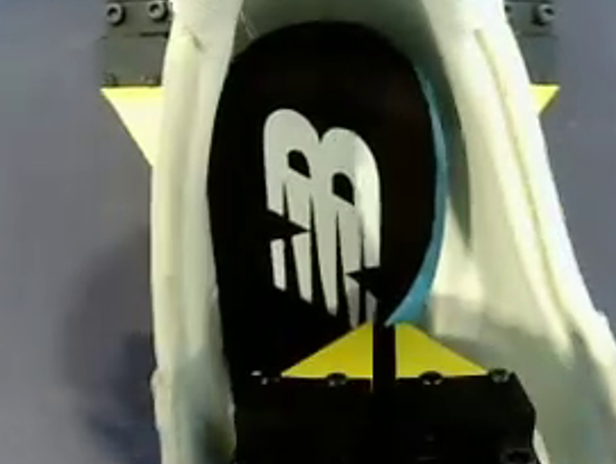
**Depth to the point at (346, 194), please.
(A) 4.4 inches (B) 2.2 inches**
A

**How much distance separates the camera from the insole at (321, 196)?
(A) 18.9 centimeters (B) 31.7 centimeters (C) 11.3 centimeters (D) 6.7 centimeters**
C

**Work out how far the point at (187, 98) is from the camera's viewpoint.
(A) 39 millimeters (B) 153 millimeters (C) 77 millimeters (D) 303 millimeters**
C

